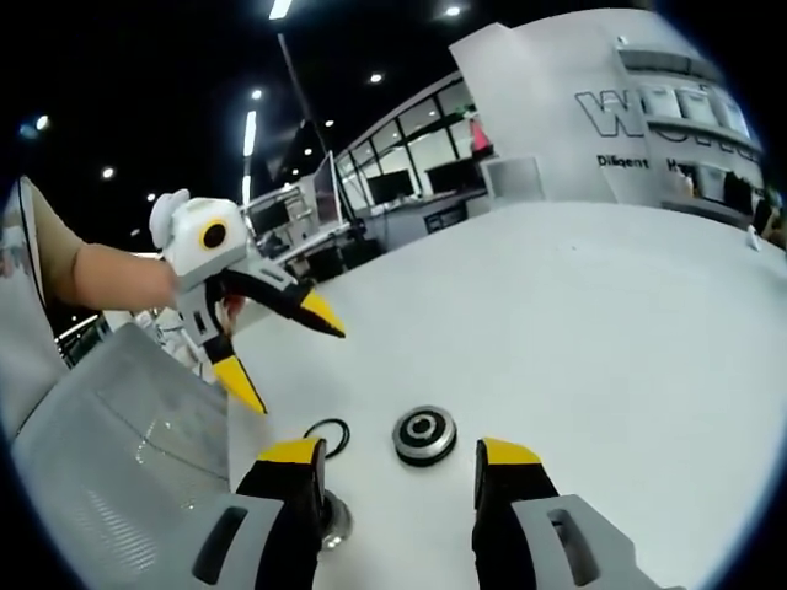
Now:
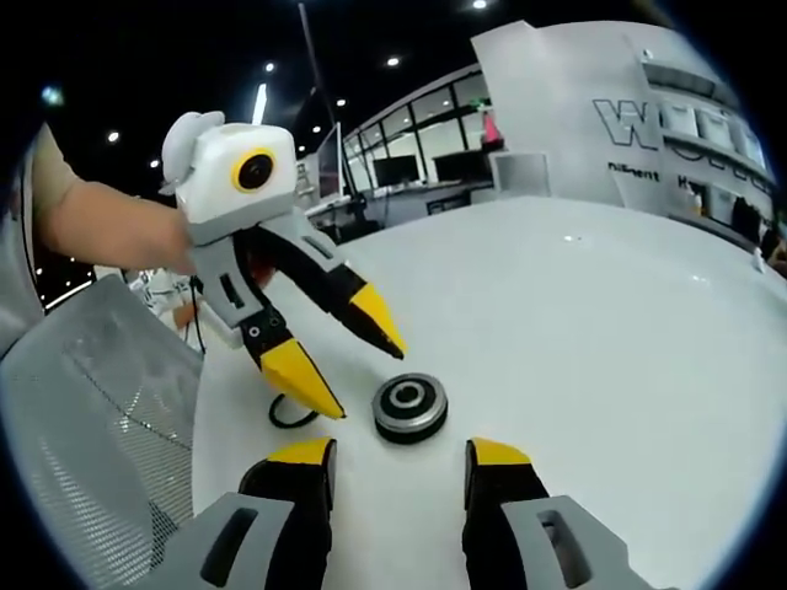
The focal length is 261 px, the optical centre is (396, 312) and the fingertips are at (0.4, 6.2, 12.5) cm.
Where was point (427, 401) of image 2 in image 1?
[438, 430]
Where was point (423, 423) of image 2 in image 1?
[437, 449]
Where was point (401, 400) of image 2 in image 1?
[417, 431]
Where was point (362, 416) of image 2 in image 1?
[383, 444]
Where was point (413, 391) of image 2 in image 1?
[426, 423]
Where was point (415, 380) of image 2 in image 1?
[427, 412]
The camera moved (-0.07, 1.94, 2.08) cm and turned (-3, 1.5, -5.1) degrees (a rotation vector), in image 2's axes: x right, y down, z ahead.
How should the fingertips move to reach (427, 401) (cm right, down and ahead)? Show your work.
In image 1: (438, 430)
Lens distortion: too large to triangulate
Depth by eye: about 13.3 cm
Right of the camera: about 1.7 cm
Down from the camera: about 4.8 cm
From the fingertips = (right, down, depth) - fingertips = (1.7, 4.8, 13.3) - (0.4, 6.2, 12.5) = (1.3, -1.4, 0.8) cm
Between the fingers? maybe
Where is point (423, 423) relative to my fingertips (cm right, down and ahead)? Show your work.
In image 1: (437, 449)
Lens distortion: too large to triangulate
Depth by eye: about 12.3 cm
Right of the camera: about 1.4 cm
Down from the camera: about 5.6 cm
From the fingertips = (right, down, depth) - fingertips = (1.4, 5.6, 12.3) - (0.4, 6.2, 12.5) = (1.0, -0.6, -0.2) cm
Between the fingers? yes
